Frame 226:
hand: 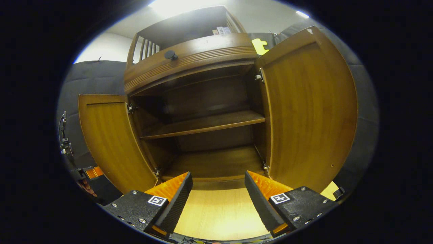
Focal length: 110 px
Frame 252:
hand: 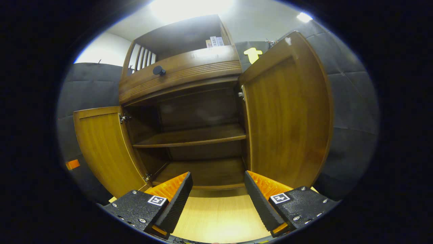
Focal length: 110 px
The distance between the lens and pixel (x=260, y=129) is 25.2 cm.
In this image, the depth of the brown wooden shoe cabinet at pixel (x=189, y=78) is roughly 32.2 cm.
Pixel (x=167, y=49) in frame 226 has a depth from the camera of 28.5 cm.
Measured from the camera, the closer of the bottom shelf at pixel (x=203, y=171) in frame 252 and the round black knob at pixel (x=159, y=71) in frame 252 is the round black knob.
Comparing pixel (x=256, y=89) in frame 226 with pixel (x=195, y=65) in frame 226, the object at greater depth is pixel (x=256, y=89) in frame 226.
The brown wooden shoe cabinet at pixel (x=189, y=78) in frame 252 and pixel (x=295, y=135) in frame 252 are 34.2 cm apart.
